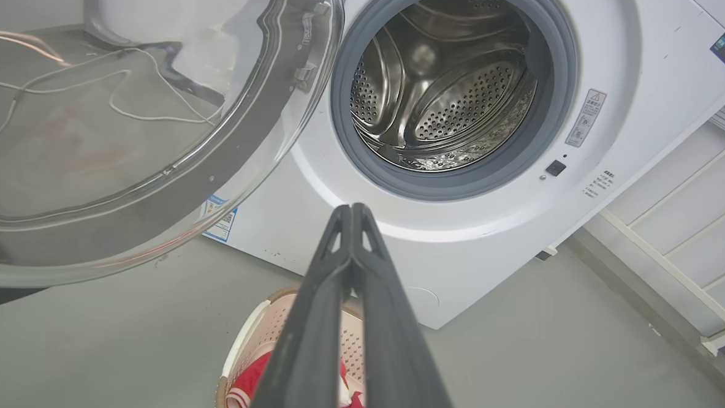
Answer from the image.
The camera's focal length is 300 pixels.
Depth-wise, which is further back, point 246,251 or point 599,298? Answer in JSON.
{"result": "point 599,298"}
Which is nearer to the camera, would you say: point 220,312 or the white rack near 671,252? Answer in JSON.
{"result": "point 220,312"}
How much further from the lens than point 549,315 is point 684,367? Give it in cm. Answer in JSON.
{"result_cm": 15.9}
